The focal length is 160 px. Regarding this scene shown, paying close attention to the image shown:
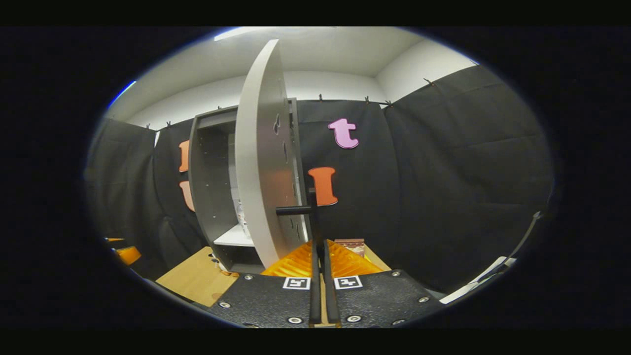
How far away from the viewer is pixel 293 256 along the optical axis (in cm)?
9.2

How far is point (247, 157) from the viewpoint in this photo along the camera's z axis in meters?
0.074

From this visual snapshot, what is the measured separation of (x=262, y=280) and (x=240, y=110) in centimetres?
9.7

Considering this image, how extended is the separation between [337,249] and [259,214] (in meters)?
0.063

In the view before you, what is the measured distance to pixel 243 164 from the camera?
7.4 centimetres

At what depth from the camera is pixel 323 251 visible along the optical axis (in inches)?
4.20

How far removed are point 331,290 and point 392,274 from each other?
2.8 centimetres

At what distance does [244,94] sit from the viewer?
0.232 ft

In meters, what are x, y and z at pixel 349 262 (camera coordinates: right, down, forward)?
(0.020, 0.054, 0.081)

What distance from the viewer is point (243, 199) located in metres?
0.075

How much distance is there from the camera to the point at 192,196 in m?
0.207

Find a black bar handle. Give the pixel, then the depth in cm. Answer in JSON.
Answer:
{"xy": [296, 210], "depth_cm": 10.1}

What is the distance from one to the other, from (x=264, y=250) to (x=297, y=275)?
0.087ft

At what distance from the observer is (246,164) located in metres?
0.074

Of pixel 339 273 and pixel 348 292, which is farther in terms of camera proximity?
pixel 339 273

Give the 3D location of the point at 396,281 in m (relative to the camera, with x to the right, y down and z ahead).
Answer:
(0.034, 0.048, 0.048)

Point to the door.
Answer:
[259,162]
